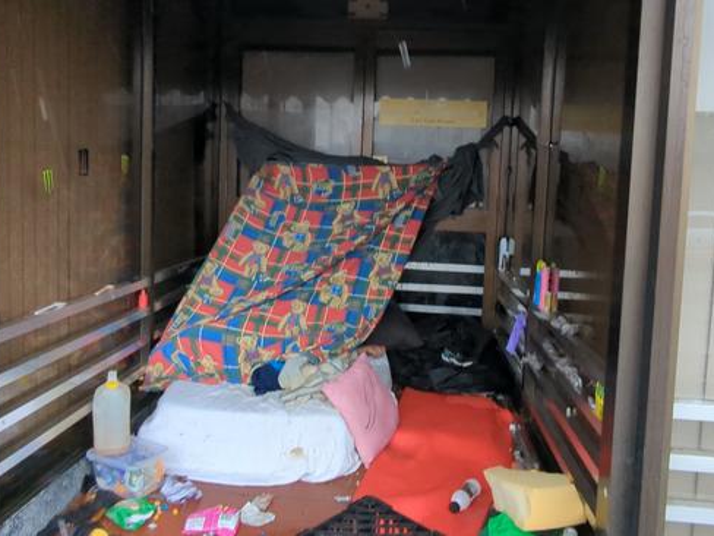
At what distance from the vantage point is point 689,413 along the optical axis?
1.81 metres

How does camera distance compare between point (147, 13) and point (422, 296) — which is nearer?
point (147, 13)

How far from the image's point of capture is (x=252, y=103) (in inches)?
173

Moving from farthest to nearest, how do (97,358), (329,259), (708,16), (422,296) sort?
(422,296), (329,259), (97,358), (708,16)

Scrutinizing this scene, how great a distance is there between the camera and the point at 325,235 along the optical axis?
12.5 feet

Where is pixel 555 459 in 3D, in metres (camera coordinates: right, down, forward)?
(0.74, 0.71, 2.64)

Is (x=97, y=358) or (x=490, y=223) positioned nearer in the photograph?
(x=97, y=358)

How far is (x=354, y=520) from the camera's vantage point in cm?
258

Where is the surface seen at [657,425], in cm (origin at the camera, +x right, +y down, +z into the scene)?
(73, 38, 172)

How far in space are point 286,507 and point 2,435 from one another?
1.05 meters

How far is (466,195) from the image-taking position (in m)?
4.04

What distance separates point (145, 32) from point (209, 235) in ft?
4.82

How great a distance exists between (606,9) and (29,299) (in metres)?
2.05

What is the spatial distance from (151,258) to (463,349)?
1806mm

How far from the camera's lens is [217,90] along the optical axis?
4316 mm

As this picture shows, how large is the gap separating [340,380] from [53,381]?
1182 mm

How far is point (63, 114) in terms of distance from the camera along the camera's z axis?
2.52 metres

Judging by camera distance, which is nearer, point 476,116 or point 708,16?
point 708,16

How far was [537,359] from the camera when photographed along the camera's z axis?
308 cm

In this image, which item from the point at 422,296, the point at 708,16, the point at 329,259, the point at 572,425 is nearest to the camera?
the point at 708,16

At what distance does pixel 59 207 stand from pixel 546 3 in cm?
222

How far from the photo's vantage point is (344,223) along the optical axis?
384 centimetres

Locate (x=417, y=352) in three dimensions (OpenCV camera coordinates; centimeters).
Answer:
(35, 48, 406)
